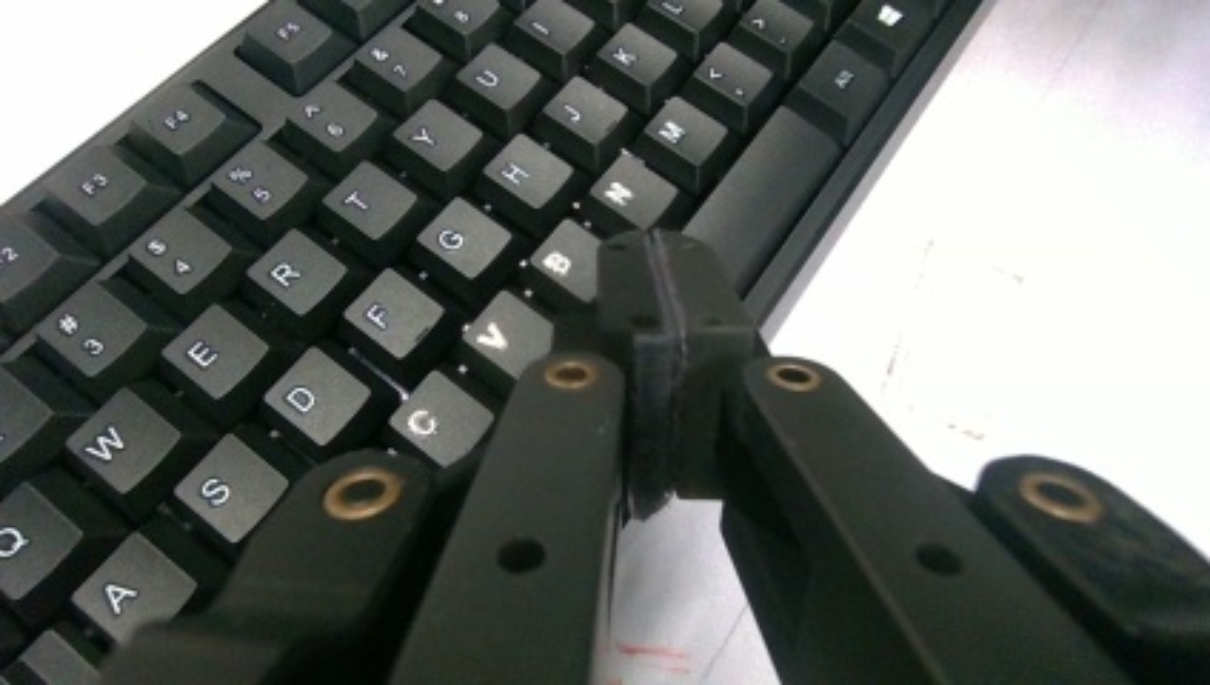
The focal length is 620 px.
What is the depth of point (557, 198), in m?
0.12
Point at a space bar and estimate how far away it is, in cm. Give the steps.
Position in the image: (746, 218)
Edges: (729, 173), (793, 221)
Size in the image = sqrt((793 - 729)^2 + (221 - 173)^2) = 80 px
Real size ≈ 1.6 cm
Distance = focal length * real size / size in the image = 620 * 1.6 / 80 = 12.4 cm
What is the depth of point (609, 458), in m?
0.06
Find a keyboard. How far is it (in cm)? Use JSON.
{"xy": [301, 255], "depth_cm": 11.2}
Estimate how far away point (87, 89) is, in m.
0.15
